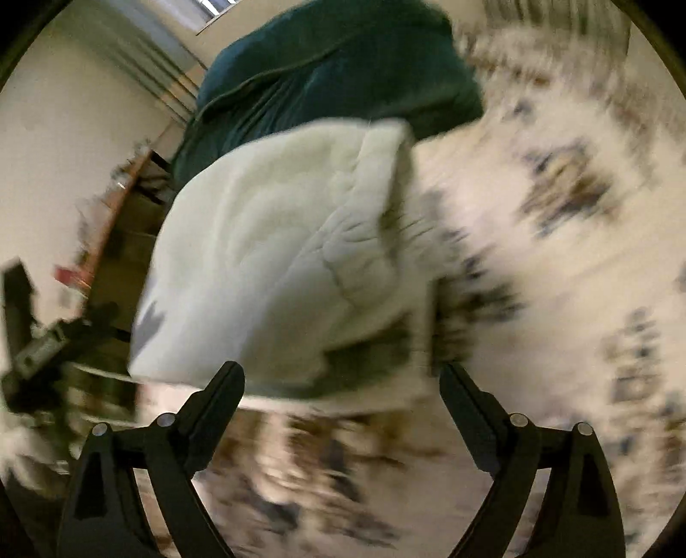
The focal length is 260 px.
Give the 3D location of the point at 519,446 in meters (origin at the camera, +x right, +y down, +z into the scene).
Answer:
(0.047, 0.041, 0.048)

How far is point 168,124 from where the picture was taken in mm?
1240

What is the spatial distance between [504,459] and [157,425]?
0.329ft

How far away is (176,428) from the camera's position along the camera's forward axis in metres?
0.058

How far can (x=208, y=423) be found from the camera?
0.232ft

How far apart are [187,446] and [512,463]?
87 millimetres

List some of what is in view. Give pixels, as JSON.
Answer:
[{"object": "pants", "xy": [266, 267]}]

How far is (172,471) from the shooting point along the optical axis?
0.136ft

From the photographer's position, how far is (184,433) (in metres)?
0.058

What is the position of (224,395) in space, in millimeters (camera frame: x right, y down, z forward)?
(-44, 39, 86)

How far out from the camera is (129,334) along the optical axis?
2.982 feet

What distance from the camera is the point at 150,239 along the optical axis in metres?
1.078

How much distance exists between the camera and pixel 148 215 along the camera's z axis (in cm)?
107.8
